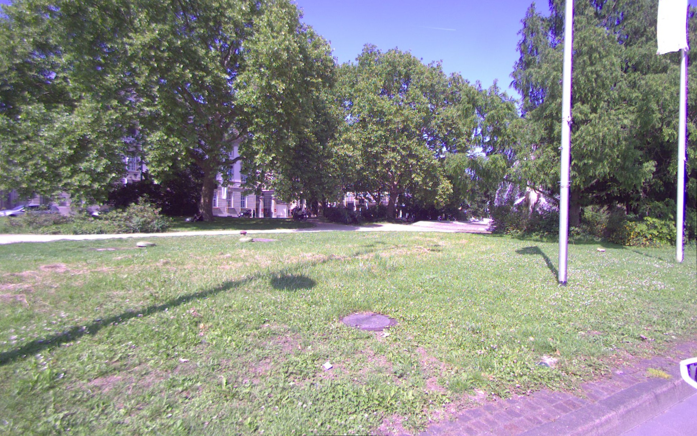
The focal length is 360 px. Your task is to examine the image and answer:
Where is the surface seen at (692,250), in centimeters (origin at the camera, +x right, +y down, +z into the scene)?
(1417, 117, 1483)

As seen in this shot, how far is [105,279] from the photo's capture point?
465cm

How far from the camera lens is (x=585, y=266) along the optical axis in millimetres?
8606

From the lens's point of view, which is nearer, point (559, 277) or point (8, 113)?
point (559, 277)

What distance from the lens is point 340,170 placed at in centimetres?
2727

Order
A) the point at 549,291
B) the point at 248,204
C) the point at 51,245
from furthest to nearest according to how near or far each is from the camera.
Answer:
1. the point at 248,204
2. the point at 51,245
3. the point at 549,291

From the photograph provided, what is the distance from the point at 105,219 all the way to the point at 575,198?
81.4 ft

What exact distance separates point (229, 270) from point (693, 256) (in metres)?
15.1

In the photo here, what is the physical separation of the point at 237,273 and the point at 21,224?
57.6ft

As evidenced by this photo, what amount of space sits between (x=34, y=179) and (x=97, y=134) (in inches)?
142

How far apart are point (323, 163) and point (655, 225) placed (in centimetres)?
1988

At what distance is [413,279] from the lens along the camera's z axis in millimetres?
5874

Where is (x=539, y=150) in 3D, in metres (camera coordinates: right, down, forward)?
(9.15, -3.28, 17.32)

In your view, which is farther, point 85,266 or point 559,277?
point 559,277

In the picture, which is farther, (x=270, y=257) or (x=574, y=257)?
(x=574, y=257)

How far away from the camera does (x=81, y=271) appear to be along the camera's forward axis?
5076 mm

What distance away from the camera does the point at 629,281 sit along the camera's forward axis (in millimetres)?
6978

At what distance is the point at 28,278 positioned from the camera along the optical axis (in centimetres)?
462

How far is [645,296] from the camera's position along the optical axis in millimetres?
6030

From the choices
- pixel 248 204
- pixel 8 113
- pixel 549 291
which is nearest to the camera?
pixel 549 291

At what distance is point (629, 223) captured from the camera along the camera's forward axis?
16.8m

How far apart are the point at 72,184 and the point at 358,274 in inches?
748

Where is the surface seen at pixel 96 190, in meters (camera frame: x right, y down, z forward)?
(-13.55, -1.53, 18.98)
